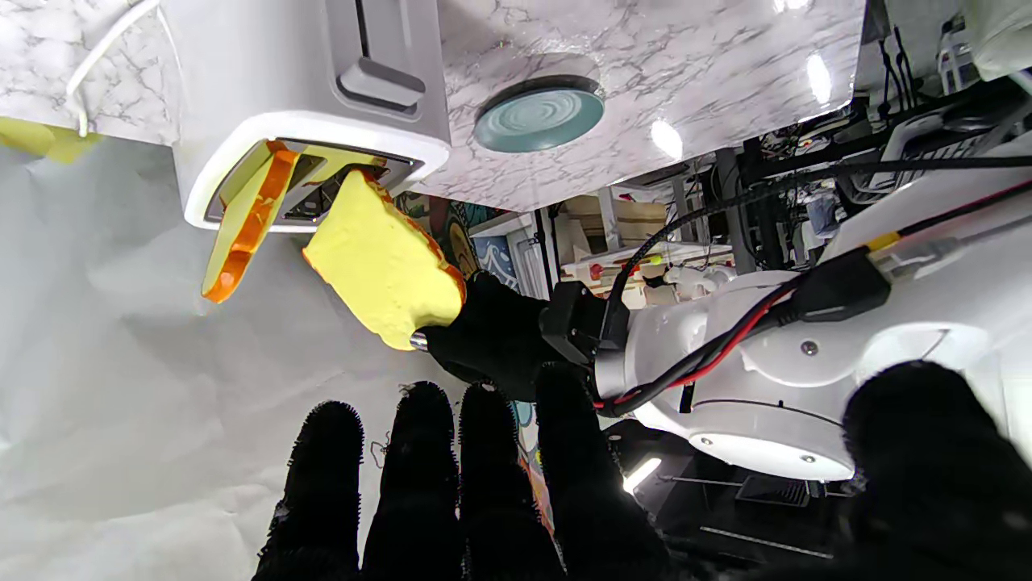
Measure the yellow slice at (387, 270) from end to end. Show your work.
Real size ~ 12.0 cm
Endpoints: (330, 212), (441, 325)
Size in pixels = sqrt((441 - 330)**2 + (325 - 212)**2) = 158 px
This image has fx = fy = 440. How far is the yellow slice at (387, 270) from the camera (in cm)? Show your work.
Depth = focal length * real size / size in pixels = 440 * 12.0 / 158 = 33.4 cm
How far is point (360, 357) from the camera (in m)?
0.975
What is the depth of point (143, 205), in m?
0.792
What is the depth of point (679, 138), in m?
0.812
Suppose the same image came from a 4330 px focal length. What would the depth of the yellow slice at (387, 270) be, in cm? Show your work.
Depth = focal length * real size / size in pixels = 4330 * 12.0 / 158 = 328.9 cm
